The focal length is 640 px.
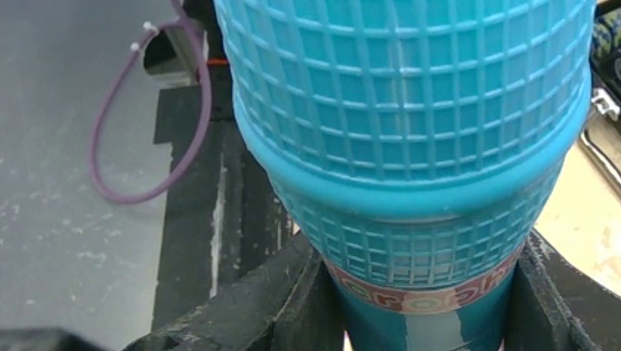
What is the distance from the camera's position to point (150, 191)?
0.604 meters

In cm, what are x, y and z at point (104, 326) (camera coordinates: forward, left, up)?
(54.8, 15.8, -11.8)

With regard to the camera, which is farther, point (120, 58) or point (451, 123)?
point (120, 58)

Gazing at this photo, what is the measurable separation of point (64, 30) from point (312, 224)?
722mm

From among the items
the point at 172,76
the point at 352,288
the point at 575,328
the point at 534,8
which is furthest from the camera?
the point at 172,76

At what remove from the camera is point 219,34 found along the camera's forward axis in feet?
2.142

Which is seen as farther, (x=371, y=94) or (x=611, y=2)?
(x=611, y=2)

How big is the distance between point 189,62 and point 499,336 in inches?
23.42

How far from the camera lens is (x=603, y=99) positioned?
21.00 inches

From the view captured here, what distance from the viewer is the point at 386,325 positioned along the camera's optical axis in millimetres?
104

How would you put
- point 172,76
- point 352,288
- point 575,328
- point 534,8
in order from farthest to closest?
point 172,76 → point 352,288 → point 575,328 → point 534,8

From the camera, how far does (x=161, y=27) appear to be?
705 millimetres

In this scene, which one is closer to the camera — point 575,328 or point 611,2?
point 575,328

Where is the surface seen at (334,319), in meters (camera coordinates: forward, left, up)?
(0.113, -0.005, -0.025)

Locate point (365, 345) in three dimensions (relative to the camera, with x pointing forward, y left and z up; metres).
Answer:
(0.118, -0.010, -0.031)

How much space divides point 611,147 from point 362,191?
541 mm

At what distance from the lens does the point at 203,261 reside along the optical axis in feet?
1.839

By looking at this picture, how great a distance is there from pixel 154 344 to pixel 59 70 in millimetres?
681

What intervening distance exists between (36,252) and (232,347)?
56.6cm

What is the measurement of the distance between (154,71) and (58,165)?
0.126 meters

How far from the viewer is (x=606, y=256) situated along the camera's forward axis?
1.612ft

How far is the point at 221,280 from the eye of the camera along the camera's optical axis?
54.7 cm

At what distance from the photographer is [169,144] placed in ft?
2.069
